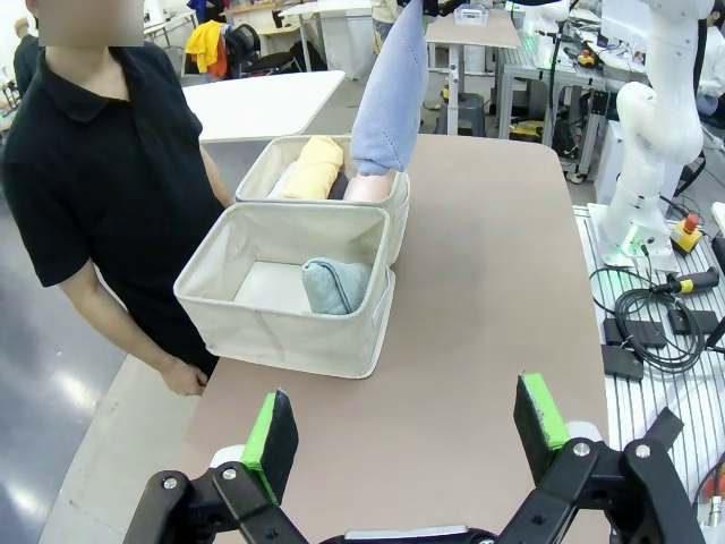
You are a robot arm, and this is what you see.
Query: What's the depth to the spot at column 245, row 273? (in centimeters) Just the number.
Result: 72.9
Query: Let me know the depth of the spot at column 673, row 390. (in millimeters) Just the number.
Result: 623
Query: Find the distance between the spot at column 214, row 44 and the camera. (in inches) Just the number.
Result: 121.9
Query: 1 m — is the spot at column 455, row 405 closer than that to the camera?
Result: yes
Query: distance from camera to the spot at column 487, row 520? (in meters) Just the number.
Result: 0.420
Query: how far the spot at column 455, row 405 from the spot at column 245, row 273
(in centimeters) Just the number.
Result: 43.3
